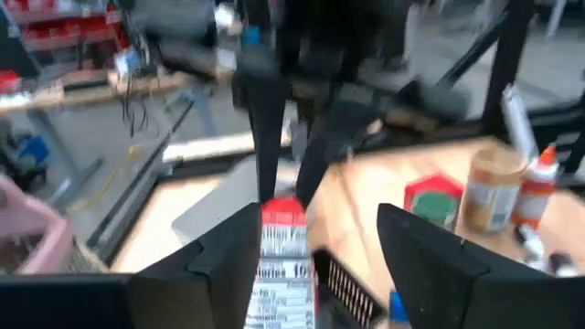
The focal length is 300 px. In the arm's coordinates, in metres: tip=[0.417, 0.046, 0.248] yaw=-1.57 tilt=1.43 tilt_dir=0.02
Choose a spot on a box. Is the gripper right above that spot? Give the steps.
Box: pixel (285, 265)
Spot straight below the gripper: below the image
Error right in the image ≈ -0.020 m
Error up in the image ≈ 0.013 m
Image right, in the arm's axes = (cos(yaw), sin(yaw)) = (cos(-1.57), sin(-1.57)) = (0.001, -1.000)
Image up, in the arm's axes = (-sin(yaw), cos(yaw)) = (1.000, 0.001)
Move = error right * image right + error up * image up = -0.020 * (0.001, -1.000) + 0.013 * (1.000, 0.001) = (0.013, 0.020) m
New position = tip + move = (0.417, 0.046) + (0.013, 0.020) = (0.430, 0.066) m
Length of the move = sqrt(0.013^2 + 0.020^2) = 0.024 m
Lined up (within 0.02 m)? 0.024 >= 0.02, so no
